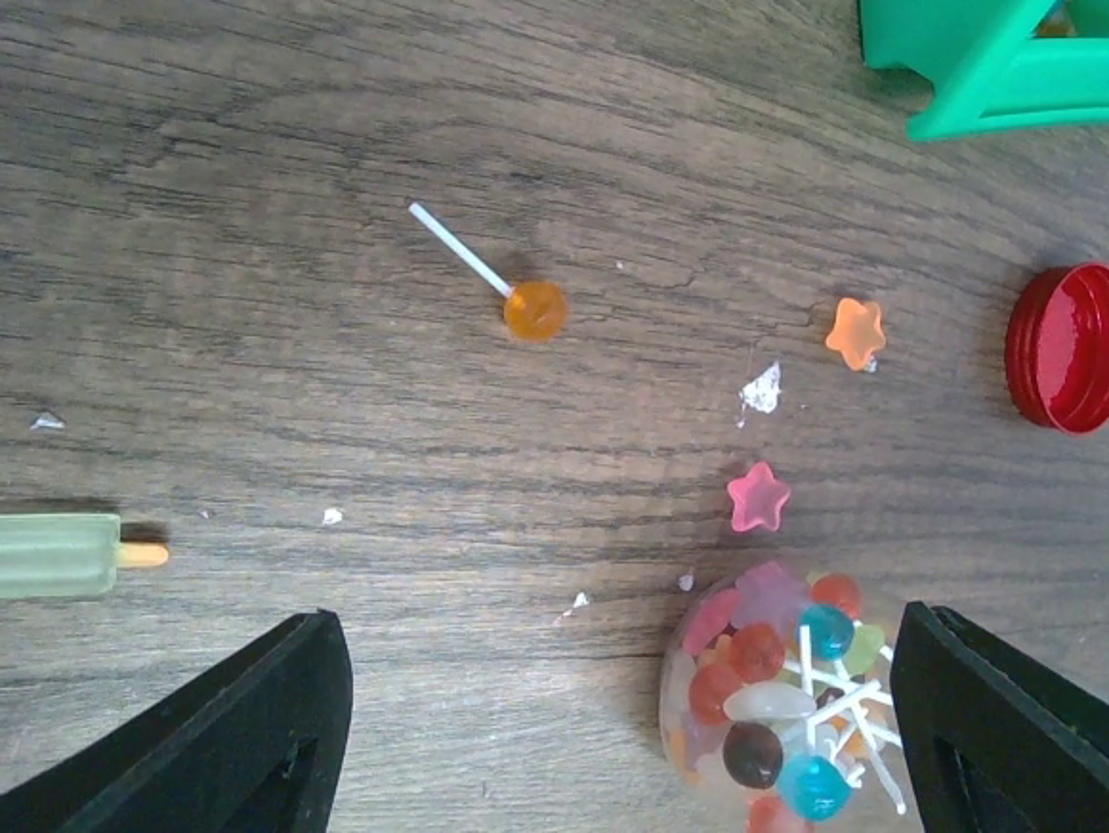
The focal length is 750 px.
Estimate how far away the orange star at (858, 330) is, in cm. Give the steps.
Actual size: about 2.2 cm
Endpoints: (847, 366), (868, 301)
Size in the image = sqrt((868 - 847)^2 + (366 - 301)^2) = 68 px
Distance from the camera = focal length * actual size / size in the image = 750 * 2.2 / 68 = 24.3 cm
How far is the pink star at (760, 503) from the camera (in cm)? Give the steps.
Actual size: about 2.0 cm
Endpoints: (754, 464), (764, 530)
Size in the image = sqrt((764 - 754)^2 + (530 - 464)^2) = 67 px
Distance from the camera = focal length * actual size / size in the image = 750 * 2.0 / 67 = 22.4 cm
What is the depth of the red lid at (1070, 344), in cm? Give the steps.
Actual size: about 6.3 cm
Endpoints: (1070, 268), (1070, 432)
Size in the image = 432 - 268 = 164 px
Distance from the camera = focal length * actual size / size in the image = 750 * 6.3 / 164 = 28.8 cm
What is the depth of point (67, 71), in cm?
13.5
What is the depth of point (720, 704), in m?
0.19
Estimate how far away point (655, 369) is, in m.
0.20
